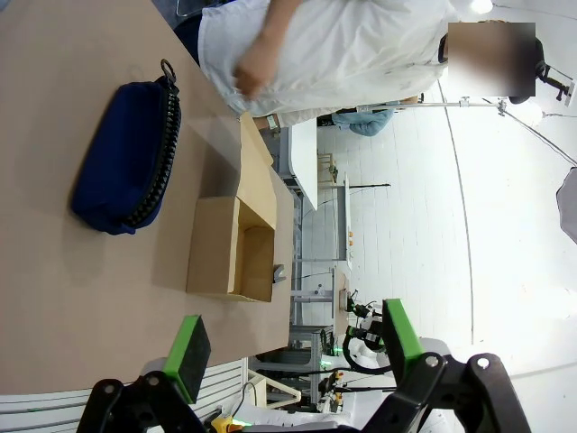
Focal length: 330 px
<question>If you stretched a string from the point at [92, 123] straight to the point at [451, 214], how long would it be? Use a full sentence.</question>
<answer>The estimated distance from the point at [451, 214] to the point at [92, 123] is 4.5 m.</answer>
<question>For the log: distance between the point at [466, 139] and the point at [411, 299]? Use a full sentence.</question>
<answer>The segment joining the point at [466, 139] and the point at [411, 299] has a length of 2.5 m.</answer>
<question>Please report the distance between the lens and the point at [403, 157]. Use a full sentence.</question>
<answer>From where the picture was taken, the point at [403, 157] is about 4.5 m away.</answer>
<question>What is the depth value of the point at [235, 116]? Use a full sentence.</question>
<answer>Measured from the camera, the point at [235, 116] is 0.8 m away.</answer>
<question>Depth estimate for the point at [92, 123], please. Use a full sentence.</question>
<answer>The point at [92, 123] appears at a camera distance of 0.4 m.</answer>
<question>the depth at the point at [466, 139]? Use a full sentence.</question>
<answer>The camera sees the point at [466, 139] at a depth of 4.3 m.</answer>
